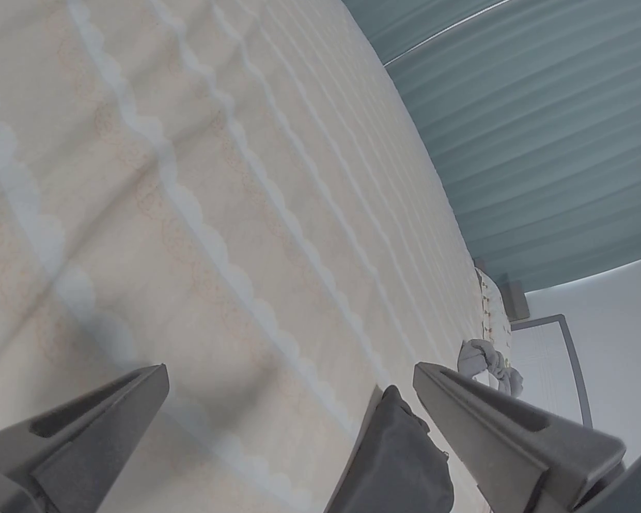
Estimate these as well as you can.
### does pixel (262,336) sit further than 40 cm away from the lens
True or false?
false

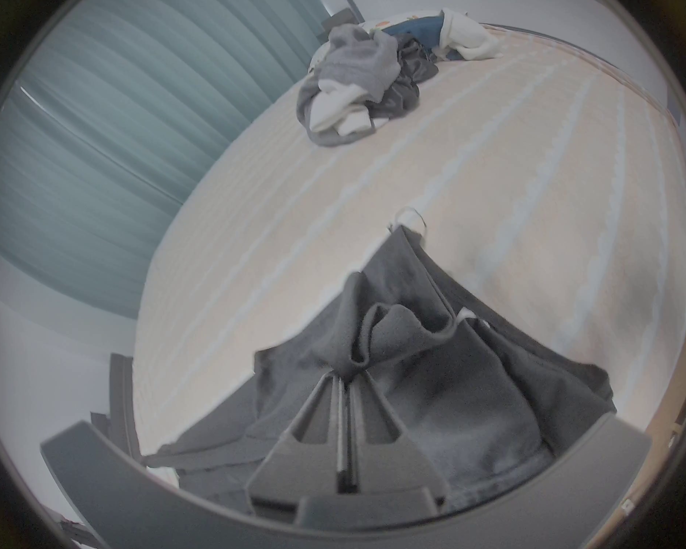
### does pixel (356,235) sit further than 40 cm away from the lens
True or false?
false

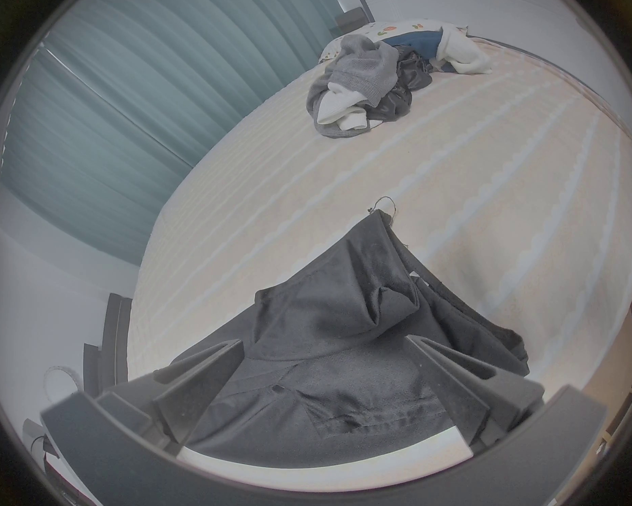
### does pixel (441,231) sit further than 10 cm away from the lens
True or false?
true

